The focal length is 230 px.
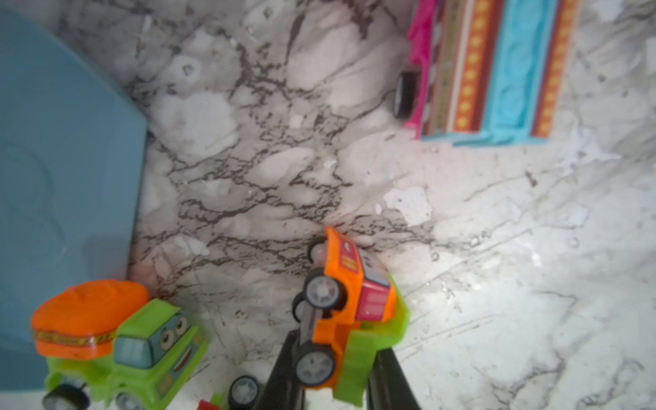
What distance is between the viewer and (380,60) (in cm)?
7.7

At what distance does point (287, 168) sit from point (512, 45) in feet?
0.23

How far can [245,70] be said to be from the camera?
8.1 centimetres

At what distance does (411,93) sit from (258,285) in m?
0.09

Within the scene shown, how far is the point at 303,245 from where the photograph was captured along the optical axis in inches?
3.65

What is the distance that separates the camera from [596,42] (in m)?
0.07

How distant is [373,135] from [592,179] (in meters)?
0.08

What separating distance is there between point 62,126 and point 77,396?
0.299 ft

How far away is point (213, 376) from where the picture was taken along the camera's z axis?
110 mm

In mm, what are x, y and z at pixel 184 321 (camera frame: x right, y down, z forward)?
(-60, 43, 94)

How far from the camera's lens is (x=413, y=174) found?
0.276 ft

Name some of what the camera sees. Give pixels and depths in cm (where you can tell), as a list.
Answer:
- blue pan-shaped dish (53,177)
- orange drum (90,314): 8.1 cm

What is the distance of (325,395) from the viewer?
10.7cm

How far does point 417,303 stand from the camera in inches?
3.71

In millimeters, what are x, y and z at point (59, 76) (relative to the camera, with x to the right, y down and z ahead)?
(-99, -45, 84)

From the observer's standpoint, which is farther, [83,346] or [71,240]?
[71,240]
